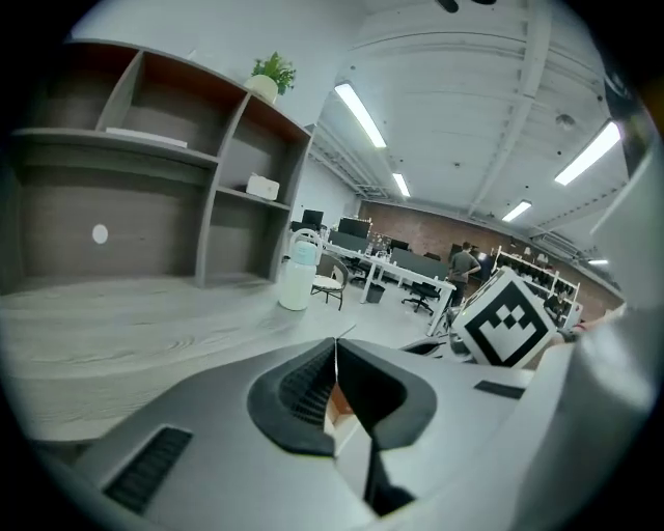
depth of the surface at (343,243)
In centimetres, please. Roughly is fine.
258
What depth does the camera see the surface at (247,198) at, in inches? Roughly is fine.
15
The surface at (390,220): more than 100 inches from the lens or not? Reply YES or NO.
YES.
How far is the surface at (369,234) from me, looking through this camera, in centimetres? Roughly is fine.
240
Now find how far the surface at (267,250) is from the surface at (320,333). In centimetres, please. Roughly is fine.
38
